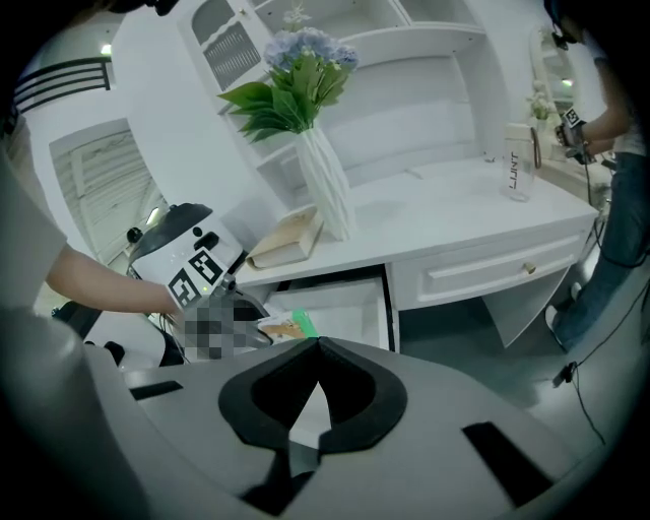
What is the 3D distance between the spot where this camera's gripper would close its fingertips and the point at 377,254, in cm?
17.3

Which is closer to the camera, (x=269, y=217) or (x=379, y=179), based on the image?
(x=379, y=179)

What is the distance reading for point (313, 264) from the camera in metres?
0.288

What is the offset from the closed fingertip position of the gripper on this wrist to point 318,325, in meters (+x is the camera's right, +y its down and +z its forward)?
(-0.009, 0.128, 0.302)

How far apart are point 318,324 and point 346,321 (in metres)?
0.082

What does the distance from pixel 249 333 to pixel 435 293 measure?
34.7 centimetres

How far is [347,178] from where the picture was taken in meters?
0.675

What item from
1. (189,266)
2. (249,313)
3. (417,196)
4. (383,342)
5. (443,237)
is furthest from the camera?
(417,196)

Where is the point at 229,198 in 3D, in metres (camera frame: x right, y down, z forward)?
(-0.616, -0.403, 0.865)

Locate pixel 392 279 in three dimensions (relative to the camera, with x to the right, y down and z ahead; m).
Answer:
(0.128, 0.036, 0.272)

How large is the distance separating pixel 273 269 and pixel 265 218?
695 millimetres

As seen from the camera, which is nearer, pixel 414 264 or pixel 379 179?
pixel 414 264

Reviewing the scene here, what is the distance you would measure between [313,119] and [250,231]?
3.067ft

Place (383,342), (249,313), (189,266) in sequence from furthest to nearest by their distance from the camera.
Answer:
(249,313) > (383,342) > (189,266)

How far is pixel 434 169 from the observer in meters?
0.481

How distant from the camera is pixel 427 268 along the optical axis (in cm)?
23.3

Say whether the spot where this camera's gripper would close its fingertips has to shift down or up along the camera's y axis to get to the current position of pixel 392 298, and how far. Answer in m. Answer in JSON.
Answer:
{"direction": "down", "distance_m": 0.027}

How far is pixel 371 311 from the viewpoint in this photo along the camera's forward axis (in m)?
0.378

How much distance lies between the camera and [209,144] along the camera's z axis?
0.649 m

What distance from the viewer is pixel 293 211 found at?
669 millimetres

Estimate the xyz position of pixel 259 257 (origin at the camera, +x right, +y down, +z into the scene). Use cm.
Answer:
(-14.8, -0.7, 33.7)

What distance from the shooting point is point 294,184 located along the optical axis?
0.744 metres

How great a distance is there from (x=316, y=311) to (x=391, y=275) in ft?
0.871

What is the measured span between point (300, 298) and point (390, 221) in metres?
0.318

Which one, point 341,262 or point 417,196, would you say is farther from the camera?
point 417,196

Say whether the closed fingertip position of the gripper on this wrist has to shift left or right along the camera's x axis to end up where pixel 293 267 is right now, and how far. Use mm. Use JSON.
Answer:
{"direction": "left", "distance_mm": 57}

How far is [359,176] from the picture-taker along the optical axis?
660 millimetres
